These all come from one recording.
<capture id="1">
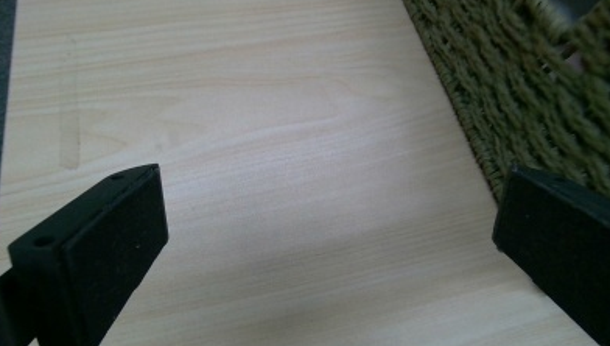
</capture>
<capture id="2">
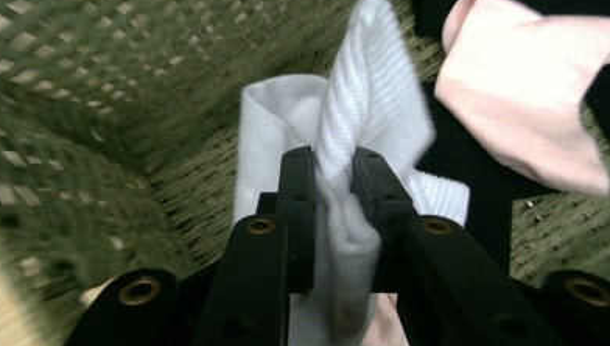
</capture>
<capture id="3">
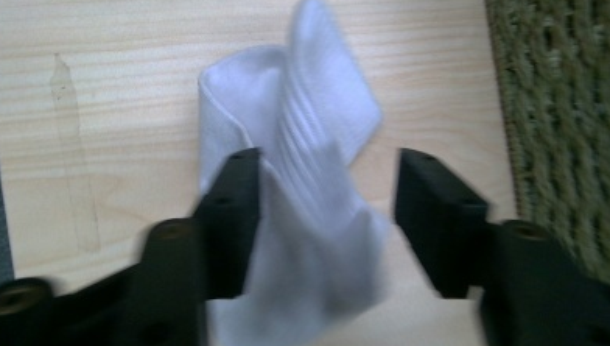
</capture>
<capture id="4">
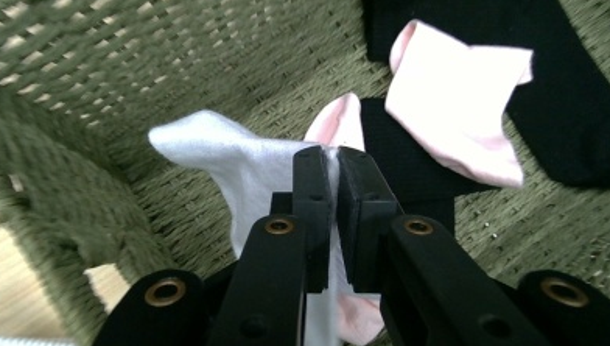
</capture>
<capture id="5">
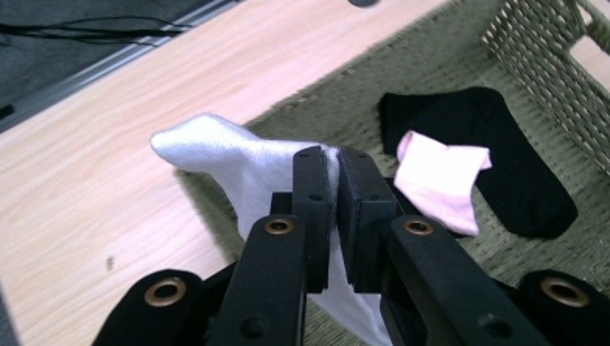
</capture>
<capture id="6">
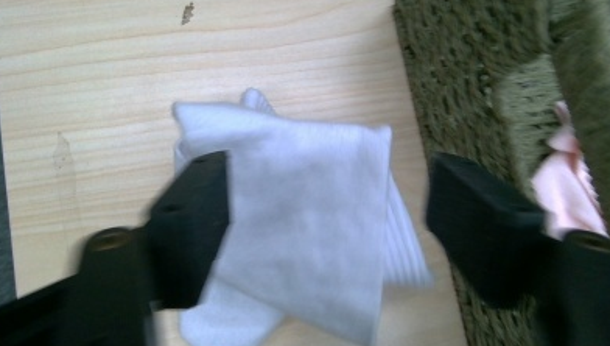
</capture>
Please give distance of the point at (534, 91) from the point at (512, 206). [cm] About 18.9cm
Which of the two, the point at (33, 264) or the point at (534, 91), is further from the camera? The point at (534, 91)
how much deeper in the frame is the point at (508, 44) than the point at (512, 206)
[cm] About 6.2cm
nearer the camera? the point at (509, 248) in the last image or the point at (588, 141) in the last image The point at (509, 248) in the last image
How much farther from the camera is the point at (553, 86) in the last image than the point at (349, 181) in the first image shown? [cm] 4.5cm
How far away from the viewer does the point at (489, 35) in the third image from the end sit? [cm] About 23.8cm
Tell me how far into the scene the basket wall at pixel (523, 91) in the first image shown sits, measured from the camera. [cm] About 14.4cm
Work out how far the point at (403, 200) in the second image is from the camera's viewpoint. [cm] About 8.4cm
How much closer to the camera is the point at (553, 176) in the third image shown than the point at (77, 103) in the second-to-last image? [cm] 27.6cm
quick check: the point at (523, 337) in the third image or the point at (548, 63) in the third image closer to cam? The point at (523, 337) in the third image
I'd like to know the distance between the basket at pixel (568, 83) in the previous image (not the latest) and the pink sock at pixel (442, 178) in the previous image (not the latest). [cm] About 16.2cm
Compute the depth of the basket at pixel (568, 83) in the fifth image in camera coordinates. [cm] About 34.7cm
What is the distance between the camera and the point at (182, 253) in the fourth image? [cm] About 21.7cm
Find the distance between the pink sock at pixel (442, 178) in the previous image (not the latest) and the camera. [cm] About 35.5cm
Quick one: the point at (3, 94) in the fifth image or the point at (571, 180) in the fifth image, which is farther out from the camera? The point at (3, 94) in the fifth image
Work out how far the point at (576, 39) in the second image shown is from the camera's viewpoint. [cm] About 18.0cm
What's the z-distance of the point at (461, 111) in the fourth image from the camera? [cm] About 22.2cm
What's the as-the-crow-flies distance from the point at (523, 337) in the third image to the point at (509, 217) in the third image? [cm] About 14.6cm
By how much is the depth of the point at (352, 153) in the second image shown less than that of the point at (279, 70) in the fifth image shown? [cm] 31.5cm
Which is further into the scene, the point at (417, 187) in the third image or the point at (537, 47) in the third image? The point at (537, 47) in the third image
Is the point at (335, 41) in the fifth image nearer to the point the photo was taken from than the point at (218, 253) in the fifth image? No
